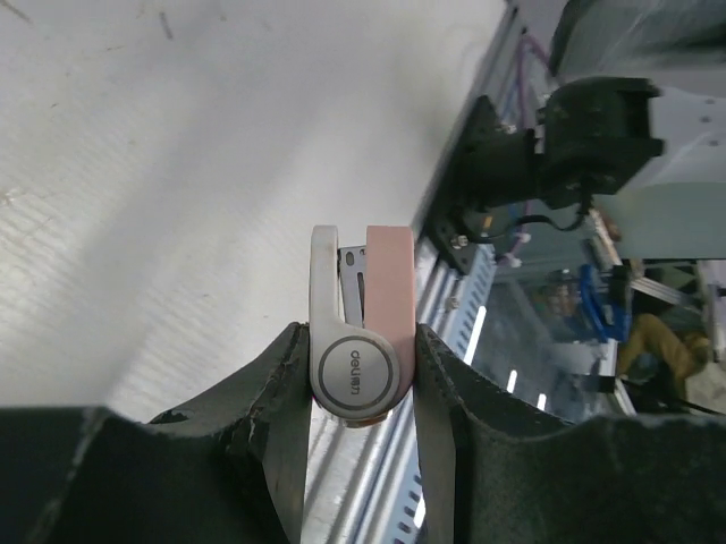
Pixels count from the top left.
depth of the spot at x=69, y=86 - 7 inches
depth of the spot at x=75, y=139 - 7 inches
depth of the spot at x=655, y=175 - 13 inches
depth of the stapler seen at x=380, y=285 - 5 inches
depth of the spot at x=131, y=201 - 8 inches
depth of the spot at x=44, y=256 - 7 inches
